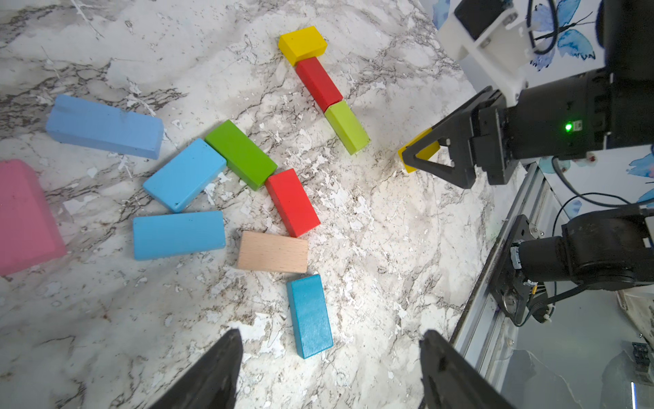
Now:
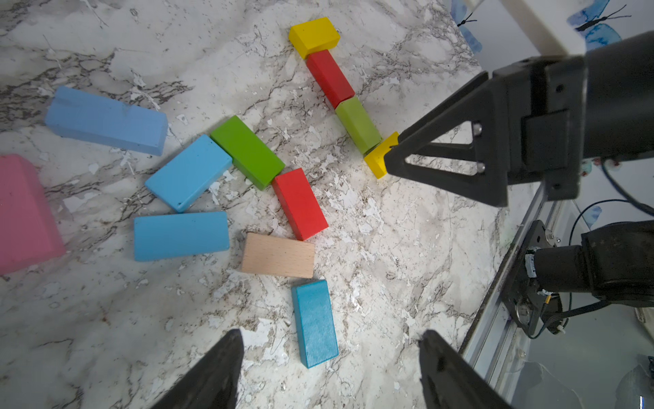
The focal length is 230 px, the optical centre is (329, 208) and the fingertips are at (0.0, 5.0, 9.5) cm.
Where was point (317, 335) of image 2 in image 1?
[312, 327]
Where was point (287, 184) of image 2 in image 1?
[280, 185]
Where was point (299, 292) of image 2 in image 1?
[294, 286]
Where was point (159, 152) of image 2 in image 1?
[156, 155]
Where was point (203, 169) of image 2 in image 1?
[199, 171]
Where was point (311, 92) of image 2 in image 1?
[301, 97]
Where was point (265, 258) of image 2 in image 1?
[260, 254]
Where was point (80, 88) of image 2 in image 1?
[78, 96]
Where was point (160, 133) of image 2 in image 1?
[156, 137]
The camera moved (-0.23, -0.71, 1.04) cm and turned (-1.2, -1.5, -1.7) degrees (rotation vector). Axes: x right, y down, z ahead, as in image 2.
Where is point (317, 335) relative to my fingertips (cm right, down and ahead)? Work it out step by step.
Same point in image 1: (312, 327)
Lens distortion: small
With the camera's turn undone = (312, 327) rotated by (1.2, 1.5, 1.7) degrees = (315, 320)
Parallax in y = 320 - 335 = -15 px
Pixels from centre = 320 - 208 = 112 px
Depth = (focal length * move down - pixels from centre * move ahead) / parallax = (230 * (-0.71) - 112 * 1.04) / (-15) = (-163.3 - 116.48) / (-15) = -279.78 / (-15) = 18.7 cm
Right of the camera ≈ -1.0 cm
Down from the camera ≈ 9.8 cm
From the fingertips = (right, down, depth) - fingertips = (-1.0, 9.8, 18.7) - (0.0, 5.0, 9.5) = (-1.0, 4.8, 9.2) cm
Between the fingers? no
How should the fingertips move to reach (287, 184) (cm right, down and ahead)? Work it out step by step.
Same point in image 1: (280, 185)
Lens distortion: small
With the camera's turn undone = (280, 185) rotated by (1.2, 1.5, 1.7) degrees = (287, 179)
Parallax in y = 179 - 184 = -5 px, too small to triangulate
Depth ≈ 21.0 cm
Right of the camera ≈ -3.8 cm
Down from the camera ≈ -2.0 cm
From the fingertips = (right, down, depth) - fingertips = (-3.8, -2.0, 21.0) - (0.0, 5.0, 9.5) = (-3.8, -7.0, 11.5) cm
Between the fingers? no
